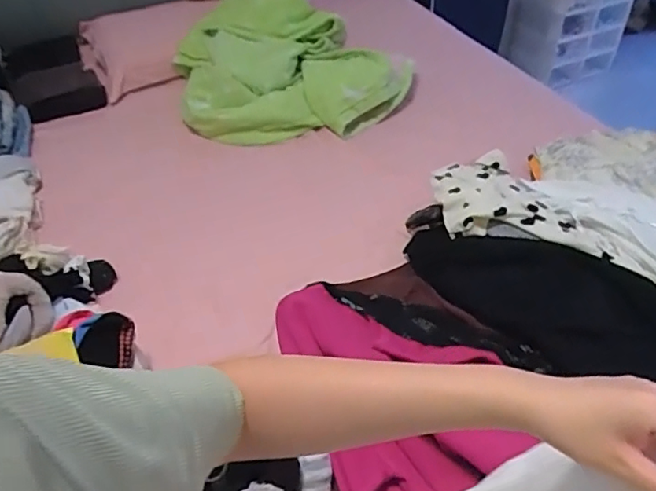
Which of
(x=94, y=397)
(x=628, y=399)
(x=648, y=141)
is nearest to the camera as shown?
(x=94, y=397)

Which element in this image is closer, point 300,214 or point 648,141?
point 648,141

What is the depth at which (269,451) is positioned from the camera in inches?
15.41

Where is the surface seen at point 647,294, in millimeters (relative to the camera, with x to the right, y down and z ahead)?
(529, 82, 896)

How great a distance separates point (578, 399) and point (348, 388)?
5.79 inches

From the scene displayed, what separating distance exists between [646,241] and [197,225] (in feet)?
3.817

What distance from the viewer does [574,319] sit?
0.967 meters

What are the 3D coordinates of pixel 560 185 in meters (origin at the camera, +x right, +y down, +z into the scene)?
(0.484, -0.124, 1.131)

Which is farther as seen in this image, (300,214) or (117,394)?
(300,214)

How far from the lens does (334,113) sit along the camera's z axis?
4.823ft

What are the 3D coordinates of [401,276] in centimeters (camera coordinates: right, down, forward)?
(14.8, 6.3, 109.9)

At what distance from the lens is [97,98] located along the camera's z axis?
1.681 metres

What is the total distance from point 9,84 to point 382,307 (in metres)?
1.330

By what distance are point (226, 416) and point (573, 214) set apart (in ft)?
2.946

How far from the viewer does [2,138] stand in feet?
4.925

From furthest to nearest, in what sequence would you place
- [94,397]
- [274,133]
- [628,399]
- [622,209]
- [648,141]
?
1. [274,133]
2. [648,141]
3. [622,209]
4. [628,399]
5. [94,397]

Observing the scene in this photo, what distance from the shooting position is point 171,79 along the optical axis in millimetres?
1853

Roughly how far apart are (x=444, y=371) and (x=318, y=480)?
498 mm

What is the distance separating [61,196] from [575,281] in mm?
1341

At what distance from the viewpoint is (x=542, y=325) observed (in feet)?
3.273

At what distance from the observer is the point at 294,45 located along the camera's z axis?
1.618m

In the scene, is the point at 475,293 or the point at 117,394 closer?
the point at 117,394

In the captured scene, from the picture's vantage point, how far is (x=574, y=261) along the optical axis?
0.960 meters
